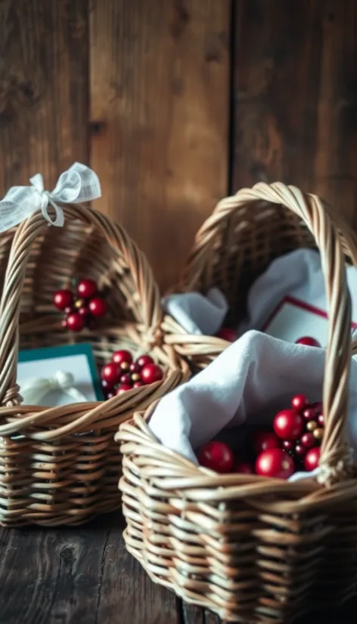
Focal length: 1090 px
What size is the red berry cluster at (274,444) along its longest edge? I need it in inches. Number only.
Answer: 4.1
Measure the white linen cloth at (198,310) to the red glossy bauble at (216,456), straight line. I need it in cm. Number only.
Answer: 25.7
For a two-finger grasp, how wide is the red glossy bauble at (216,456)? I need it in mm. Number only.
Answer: 30
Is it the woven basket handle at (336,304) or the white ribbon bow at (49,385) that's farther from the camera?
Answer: white ribbon bow
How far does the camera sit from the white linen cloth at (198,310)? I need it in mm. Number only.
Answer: 1108
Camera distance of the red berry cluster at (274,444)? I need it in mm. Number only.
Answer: 915
